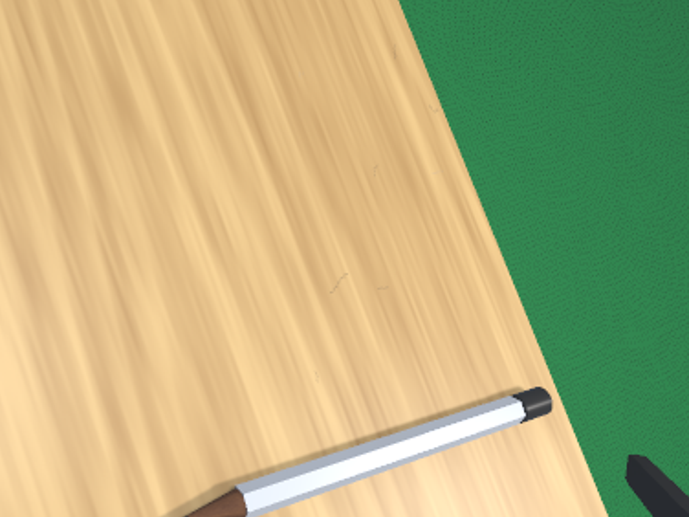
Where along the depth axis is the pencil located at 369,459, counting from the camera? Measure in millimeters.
230 mm

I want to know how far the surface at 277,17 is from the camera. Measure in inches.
10.6 in

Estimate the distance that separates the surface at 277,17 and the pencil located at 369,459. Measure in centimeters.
15.3 cm

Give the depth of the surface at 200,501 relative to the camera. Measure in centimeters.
21.1 cm

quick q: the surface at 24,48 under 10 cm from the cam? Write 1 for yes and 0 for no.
0

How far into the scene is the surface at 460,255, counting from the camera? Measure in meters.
0.281 m

